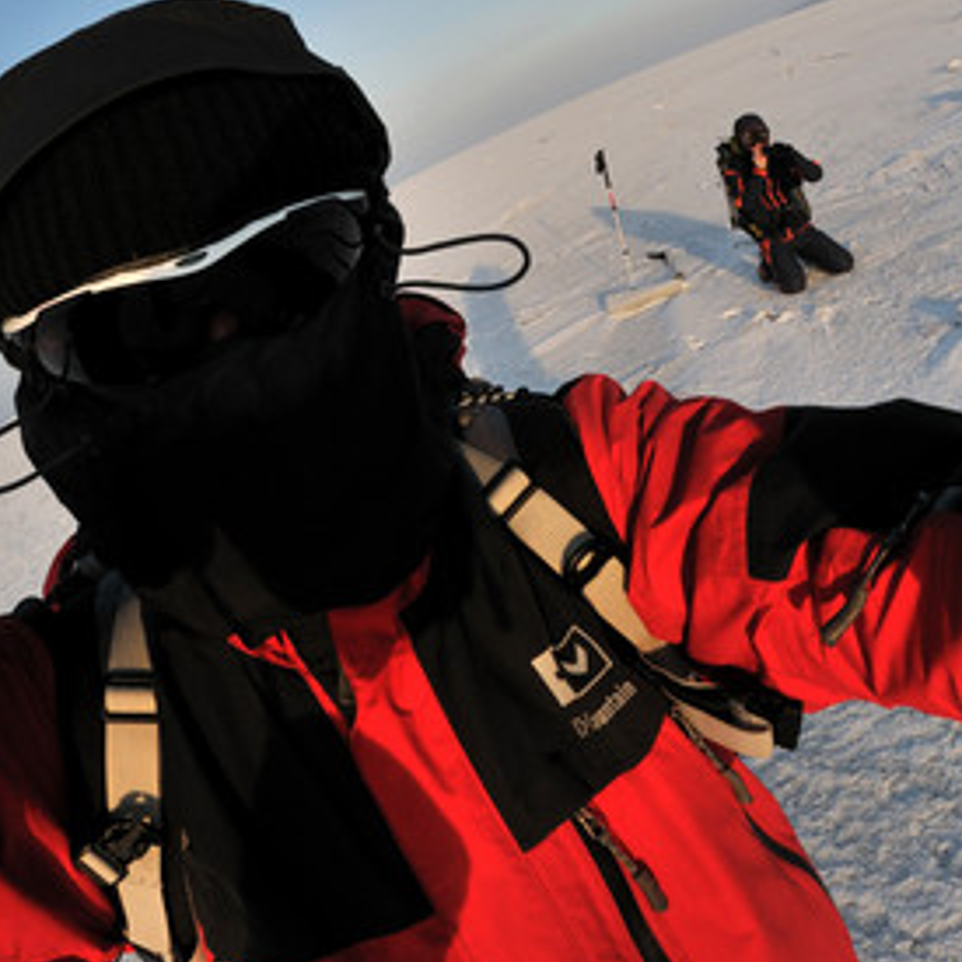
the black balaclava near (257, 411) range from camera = 46.9cm
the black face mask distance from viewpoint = 46.8cm
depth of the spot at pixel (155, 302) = 47.7cm
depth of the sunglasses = 48.1cm
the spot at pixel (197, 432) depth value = 46.8cm
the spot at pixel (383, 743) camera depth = 46.8cm
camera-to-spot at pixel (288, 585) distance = 45.7cm
